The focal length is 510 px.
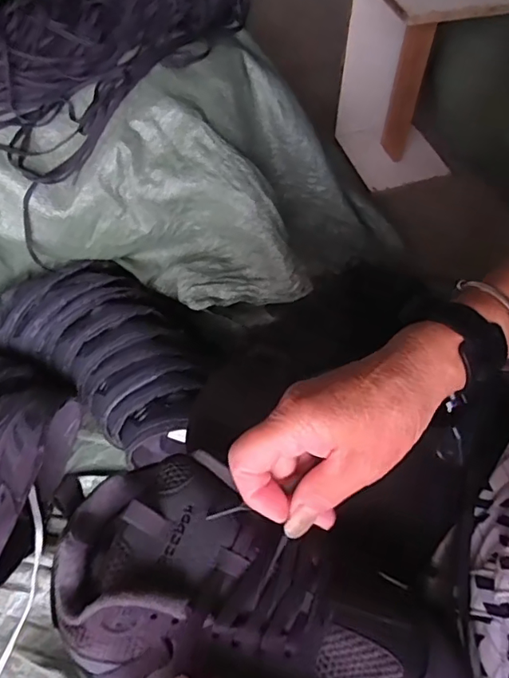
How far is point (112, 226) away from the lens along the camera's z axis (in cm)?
74.6

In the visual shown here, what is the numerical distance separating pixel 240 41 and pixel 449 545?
81.0 cm

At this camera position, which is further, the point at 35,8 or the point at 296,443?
the point at 35,8

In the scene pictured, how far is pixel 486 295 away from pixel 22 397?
0.590 metres

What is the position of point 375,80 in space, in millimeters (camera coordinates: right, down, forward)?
(262, -563, 1002)

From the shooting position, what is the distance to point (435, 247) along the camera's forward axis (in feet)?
3.282

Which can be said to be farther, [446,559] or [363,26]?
[363,26]

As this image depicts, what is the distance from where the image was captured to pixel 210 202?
709mm

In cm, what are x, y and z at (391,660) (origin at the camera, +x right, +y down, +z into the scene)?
(7.4, 16.5, 29.4)

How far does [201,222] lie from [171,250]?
0.105m

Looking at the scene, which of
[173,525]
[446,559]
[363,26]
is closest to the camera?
[173,525]

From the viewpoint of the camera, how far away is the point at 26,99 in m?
0.690

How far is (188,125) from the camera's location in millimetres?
687

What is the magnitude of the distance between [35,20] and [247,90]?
32.1 cm

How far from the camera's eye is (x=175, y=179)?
2.288ft

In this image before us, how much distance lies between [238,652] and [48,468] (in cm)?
54.5

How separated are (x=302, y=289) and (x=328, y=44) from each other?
0.962m

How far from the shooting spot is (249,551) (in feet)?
1.045

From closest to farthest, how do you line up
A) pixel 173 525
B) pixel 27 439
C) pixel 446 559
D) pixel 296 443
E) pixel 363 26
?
pixel 296 443
pixel 173 525
pixel 446 559
pixel 27 439
pixel 363 26

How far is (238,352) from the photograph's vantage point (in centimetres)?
73.7

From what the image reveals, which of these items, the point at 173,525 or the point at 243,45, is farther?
the point at 243,45

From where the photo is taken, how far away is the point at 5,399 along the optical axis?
68.0cm

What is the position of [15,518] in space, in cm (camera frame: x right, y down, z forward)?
(-24.3, 17.7, 59.5)
